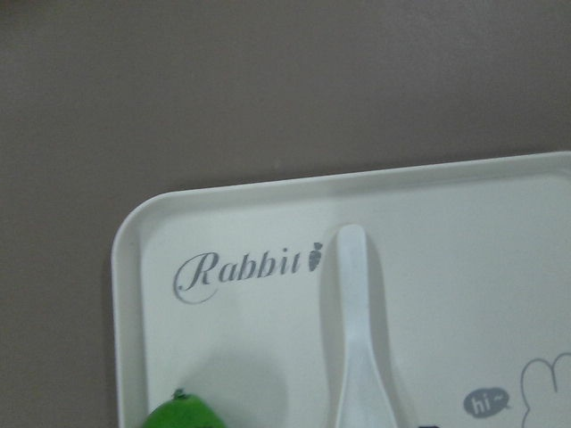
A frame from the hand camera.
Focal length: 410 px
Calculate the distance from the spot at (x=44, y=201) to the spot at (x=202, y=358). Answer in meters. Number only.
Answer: 0.127
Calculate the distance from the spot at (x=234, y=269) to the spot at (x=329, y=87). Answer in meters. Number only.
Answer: 0.129
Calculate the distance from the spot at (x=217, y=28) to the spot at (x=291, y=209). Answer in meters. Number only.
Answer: 0.125
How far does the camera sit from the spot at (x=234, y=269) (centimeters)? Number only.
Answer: 24.0
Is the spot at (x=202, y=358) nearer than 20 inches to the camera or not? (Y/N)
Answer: Y.
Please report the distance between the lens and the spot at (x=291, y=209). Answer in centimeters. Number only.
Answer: 24.9
